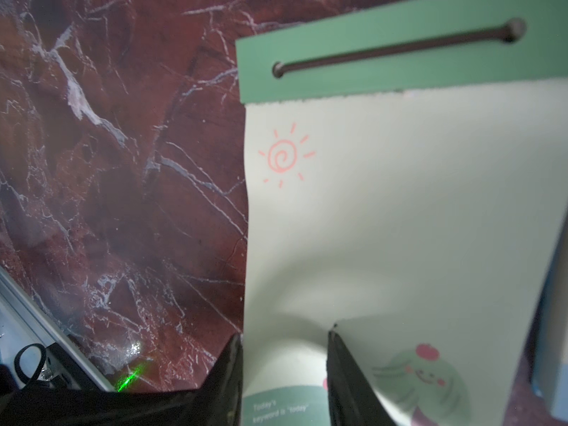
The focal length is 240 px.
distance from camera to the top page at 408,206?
Around 7.3 centimetres.
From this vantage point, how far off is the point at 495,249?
6.5 centimetres.
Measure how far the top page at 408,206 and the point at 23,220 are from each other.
About 36.7 centimetres, straight-line.
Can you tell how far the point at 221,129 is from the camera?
About 11.5 centimetres from the camera.
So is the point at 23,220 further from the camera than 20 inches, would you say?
No
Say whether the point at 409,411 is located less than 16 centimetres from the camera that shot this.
Yes
